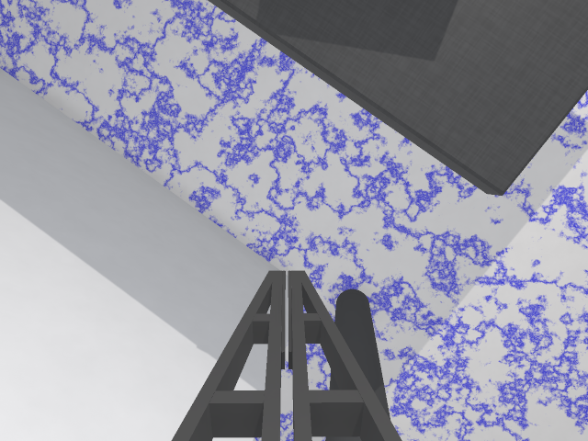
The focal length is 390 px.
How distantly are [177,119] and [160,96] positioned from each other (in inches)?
3.18

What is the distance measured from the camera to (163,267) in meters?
0.686

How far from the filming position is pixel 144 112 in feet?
3.526

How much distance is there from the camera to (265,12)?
0.233 meters

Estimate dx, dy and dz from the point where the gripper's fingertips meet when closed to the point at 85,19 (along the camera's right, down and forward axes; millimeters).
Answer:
(-571, -571, 944)

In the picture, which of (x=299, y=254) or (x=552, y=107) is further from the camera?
(x=299, y=254)

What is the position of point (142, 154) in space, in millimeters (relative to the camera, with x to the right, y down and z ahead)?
(-425, -185, 1089)

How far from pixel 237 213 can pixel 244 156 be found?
15.7 cm

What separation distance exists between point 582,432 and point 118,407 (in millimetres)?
1181

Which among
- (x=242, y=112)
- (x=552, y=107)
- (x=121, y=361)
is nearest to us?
(x=552, y=107)

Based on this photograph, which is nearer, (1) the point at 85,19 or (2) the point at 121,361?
(2) the point at 121,361

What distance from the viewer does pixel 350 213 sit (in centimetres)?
103.1

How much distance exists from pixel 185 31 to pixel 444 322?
1.037 meters

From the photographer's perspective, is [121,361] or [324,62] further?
[121,361]

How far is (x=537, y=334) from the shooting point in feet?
3.289

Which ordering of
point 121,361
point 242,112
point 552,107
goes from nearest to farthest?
point 552,107
point 121,361
point 242,112

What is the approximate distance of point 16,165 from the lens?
2.234 ft

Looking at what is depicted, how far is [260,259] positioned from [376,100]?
33.51 inches

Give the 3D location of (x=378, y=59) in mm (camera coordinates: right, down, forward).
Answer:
(49, -95, 228)

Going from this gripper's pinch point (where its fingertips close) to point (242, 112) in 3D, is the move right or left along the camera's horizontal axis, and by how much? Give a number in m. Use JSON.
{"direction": "left", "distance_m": 0.137}

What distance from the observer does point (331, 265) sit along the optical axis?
1053mm

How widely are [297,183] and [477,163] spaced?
0.822m

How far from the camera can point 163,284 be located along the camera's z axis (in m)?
0.636

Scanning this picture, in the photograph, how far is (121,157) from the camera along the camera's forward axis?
42.64 inches

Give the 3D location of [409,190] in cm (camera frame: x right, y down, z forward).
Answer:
(29.9, -7.7, 100.4)

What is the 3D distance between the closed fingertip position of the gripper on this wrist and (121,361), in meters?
0.395

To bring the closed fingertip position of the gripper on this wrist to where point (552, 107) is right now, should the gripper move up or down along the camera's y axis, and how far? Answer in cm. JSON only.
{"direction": "up", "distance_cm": 8.2}
